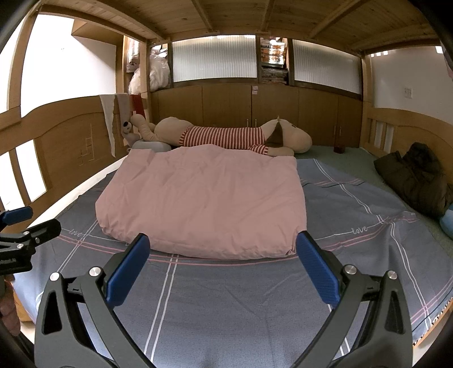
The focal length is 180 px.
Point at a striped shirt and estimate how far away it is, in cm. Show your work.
Position in the image: (232, 138)
Endpoints: (182, 133), (264, 141)
Apparent span = sqrt((264 - 182)^2 + (141 - 133)^2) = 82 px
Physical span: about 51.6 cm
Distance = focal length * physical span / apparent span = 180 * 51.6 / 82 = 113.3 cm
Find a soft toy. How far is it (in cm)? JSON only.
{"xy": [277, 137], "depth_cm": 97.0}
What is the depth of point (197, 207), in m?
0.37
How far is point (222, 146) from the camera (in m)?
1.05
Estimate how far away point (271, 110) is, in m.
1.23
